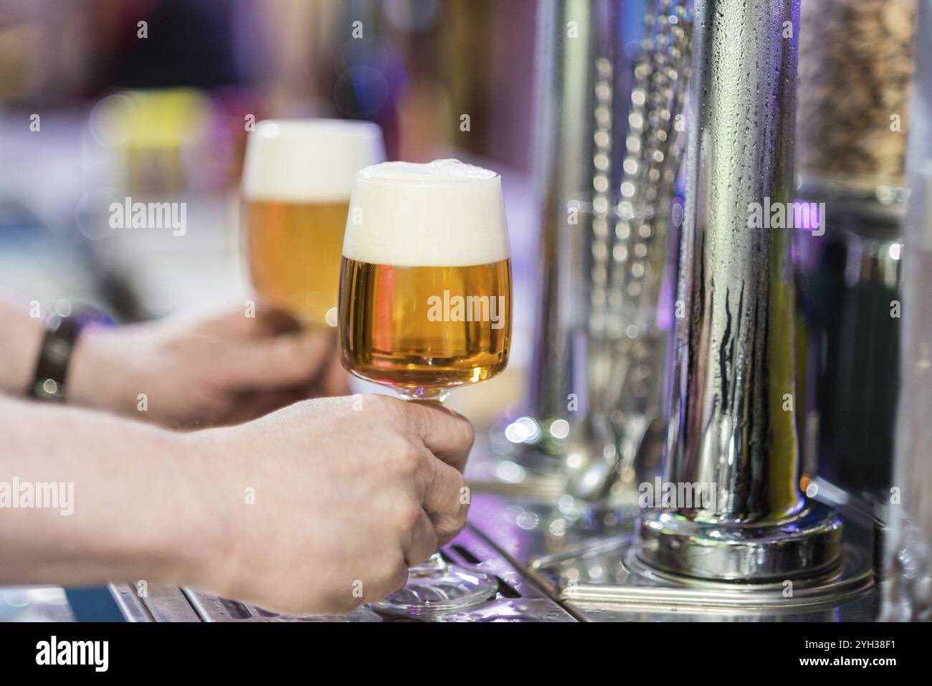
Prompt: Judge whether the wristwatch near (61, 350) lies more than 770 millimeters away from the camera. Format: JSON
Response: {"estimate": true}

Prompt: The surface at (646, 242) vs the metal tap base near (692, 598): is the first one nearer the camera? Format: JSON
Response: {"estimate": false}

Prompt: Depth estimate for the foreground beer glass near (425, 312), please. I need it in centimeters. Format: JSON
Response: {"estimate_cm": 73.0}

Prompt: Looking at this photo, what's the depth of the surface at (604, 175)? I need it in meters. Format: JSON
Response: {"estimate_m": 0.928}

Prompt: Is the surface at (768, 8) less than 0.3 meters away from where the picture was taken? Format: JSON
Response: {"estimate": false}

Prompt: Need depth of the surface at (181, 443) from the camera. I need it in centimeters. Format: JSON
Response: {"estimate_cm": 68.6}

